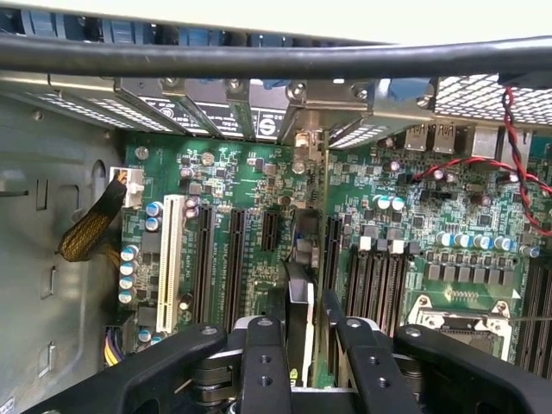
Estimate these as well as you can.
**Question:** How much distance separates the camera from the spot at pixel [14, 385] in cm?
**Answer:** 14.3

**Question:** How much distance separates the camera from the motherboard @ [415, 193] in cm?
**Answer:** 22.4

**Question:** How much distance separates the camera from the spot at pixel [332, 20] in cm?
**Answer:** 6.6

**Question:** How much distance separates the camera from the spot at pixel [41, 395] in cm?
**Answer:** 16.3

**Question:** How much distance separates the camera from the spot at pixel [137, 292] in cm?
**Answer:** 22.1

